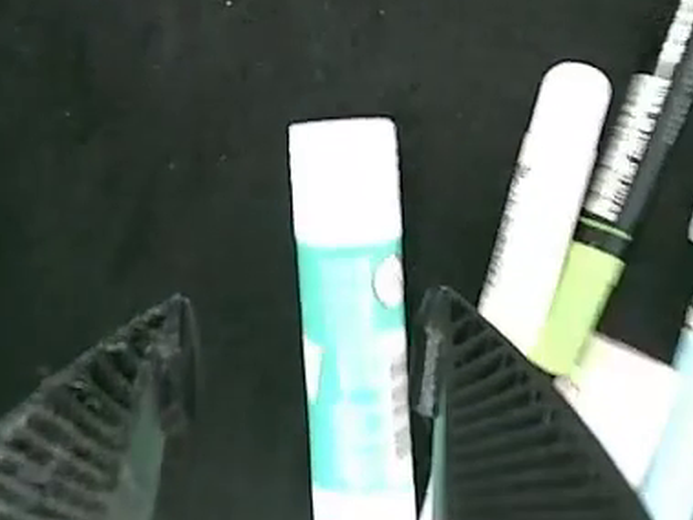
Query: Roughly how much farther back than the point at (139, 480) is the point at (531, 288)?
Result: The point at (531, 288) sits 6.0 cm further back.
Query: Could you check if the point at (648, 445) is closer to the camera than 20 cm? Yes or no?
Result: yes
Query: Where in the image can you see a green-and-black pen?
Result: (662, 85)
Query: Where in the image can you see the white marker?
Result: (543, 202)
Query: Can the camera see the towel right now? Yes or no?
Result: no
